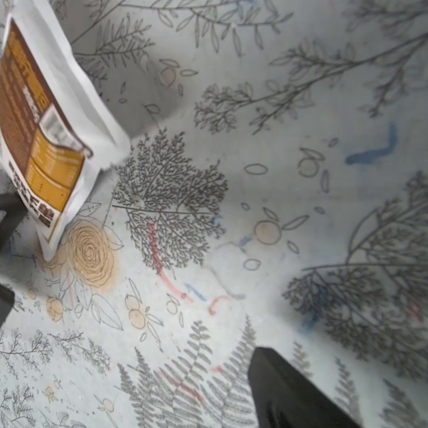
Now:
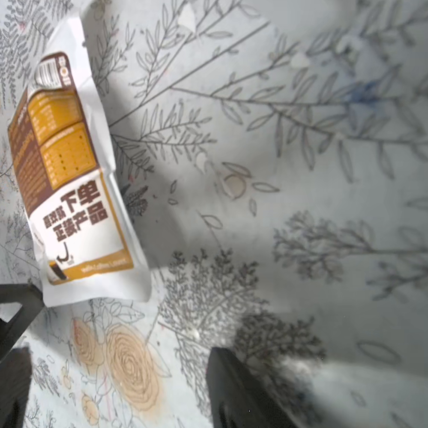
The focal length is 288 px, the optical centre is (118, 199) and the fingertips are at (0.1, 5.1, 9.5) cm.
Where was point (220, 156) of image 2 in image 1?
[157, 55]
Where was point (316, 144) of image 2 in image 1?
[220, 34]
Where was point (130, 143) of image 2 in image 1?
[87, 58]
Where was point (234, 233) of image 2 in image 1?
[168, 113]
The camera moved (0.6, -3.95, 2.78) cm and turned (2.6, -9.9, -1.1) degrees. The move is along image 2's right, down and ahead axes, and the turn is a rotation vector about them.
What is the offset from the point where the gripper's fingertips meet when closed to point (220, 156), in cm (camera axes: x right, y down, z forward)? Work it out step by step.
In image 1: (157, 55)
Lens distortion: small, but non-square pixels can throw off triangulation
Depth by eye ≈ 9.7 cm
Right of the camera = (x − centre x) × depth / focal length = (220 − 118) × 9.7 / 288 = 3.4 cm
Down from the camera = (y − centre y) × depth / focal length = (156 − 199) × 9.7 / 288 = -1.4 cm
Offset = (right, down, depth) − fingertips = (3.4, -1.4, 9.7) − (0.1, 5.1, 9.5) = (3.3, -6.5, 0.2) cm
Between the fingers? no
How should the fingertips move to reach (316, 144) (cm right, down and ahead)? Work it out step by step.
In image 1: (220, 34)
Lens distortion: small, but non-square pixels can throw off triangulation
Depth by eye ≈ 7.6 cm
Right of the camera = (x − centre x) × depth / focal length = (316 − 118) × 7.6 / 288 = 5.2 cm
Down from the camera = (y − centre y) × depth / focal length = (144 − 199) × 7.6 / 288 = -1.5 cm
Offset = (right, down, depth) − fingertips = (5.2, -1.5, 7.6) − (0.1, 5.1, 9.5) = (5.1, -6.6, -1.9) cm
Between the fingers? no
